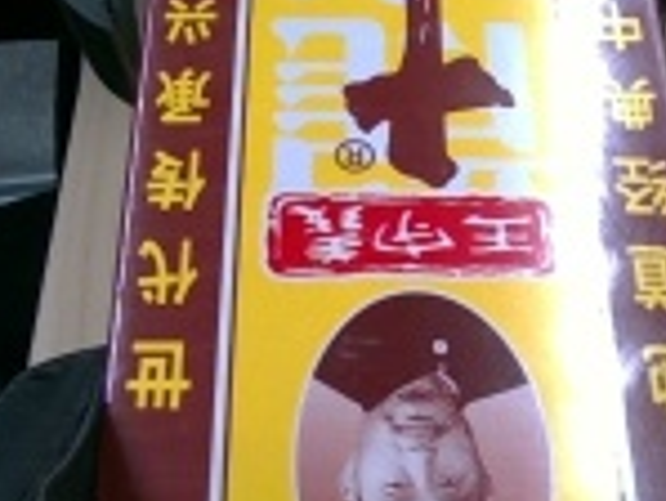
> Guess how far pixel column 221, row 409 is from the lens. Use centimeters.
7.9 cm, roughly.
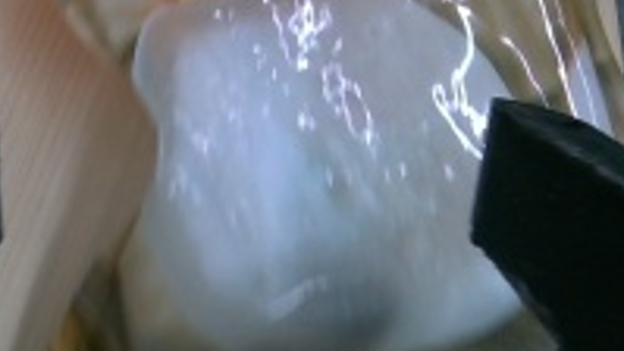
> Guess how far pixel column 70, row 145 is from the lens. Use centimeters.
14.6 cm, roughly.
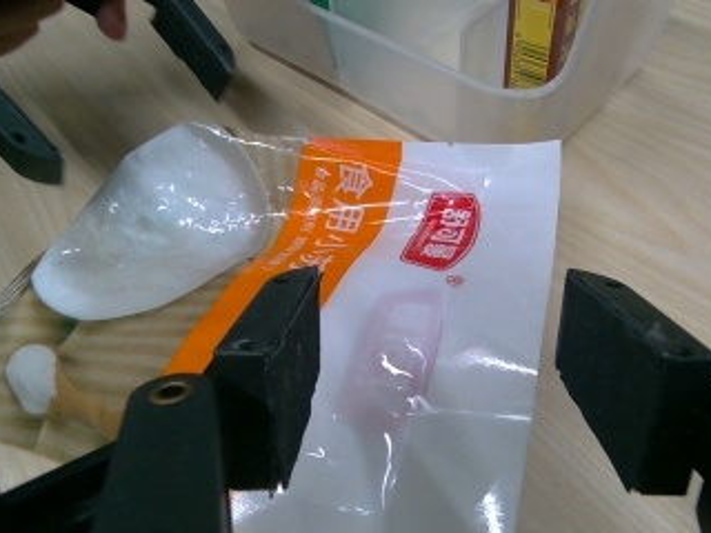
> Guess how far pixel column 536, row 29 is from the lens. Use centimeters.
17.6 cm, roughly.
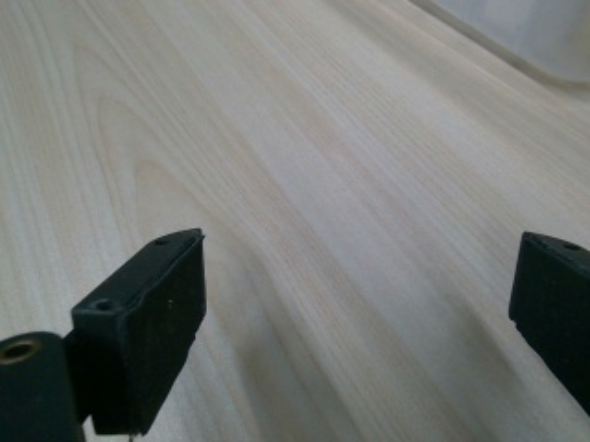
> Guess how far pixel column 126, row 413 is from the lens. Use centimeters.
6.5 cm, roughly.
